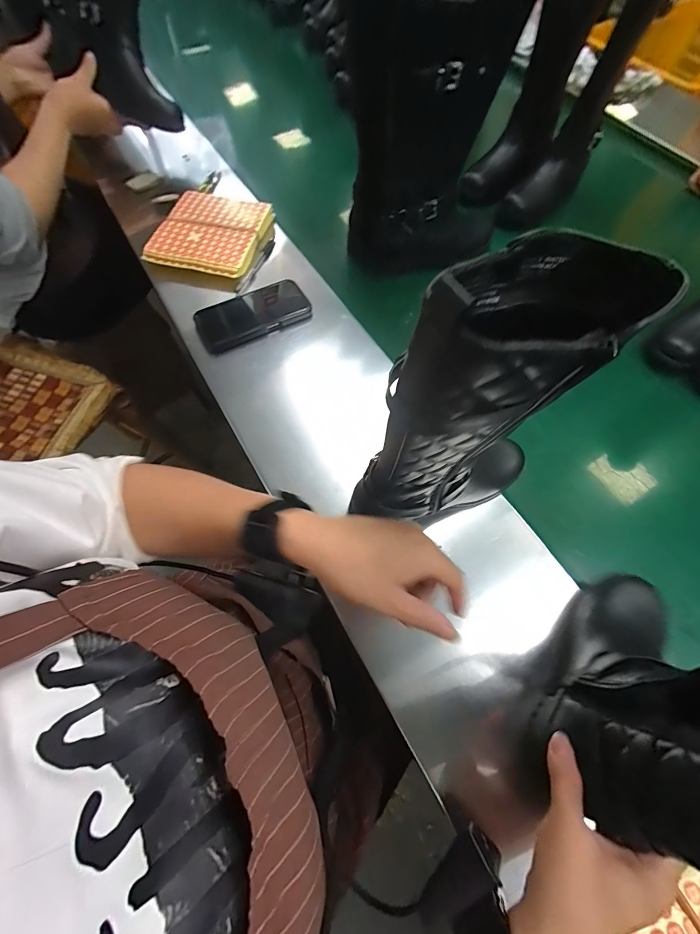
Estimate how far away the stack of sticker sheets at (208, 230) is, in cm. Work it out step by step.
Edge pixels: (160, 224), (264, 246)
Actual size parallel to the image plane ~ 17.8 cm
Apparent size = sqrt((264 - 160)**2 + (246 - 224)**2) = 106 px
Focal length ~ 360 px
Depth = focal length * actual size / apparent size = 360 * 17.8 / 106 = 60.5 cm
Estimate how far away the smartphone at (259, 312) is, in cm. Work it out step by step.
Edge pixels: (199, 336), (305, 295)
Actual size parallel to the image plane ~ 17.3 cm
Apparent size = sqrt((305 - 199)**2 + (336 - 295)**2) = 114 px
Depth = focal length * actual size / apparent size = 360 * 17.3 / 114 = 54.6 cm
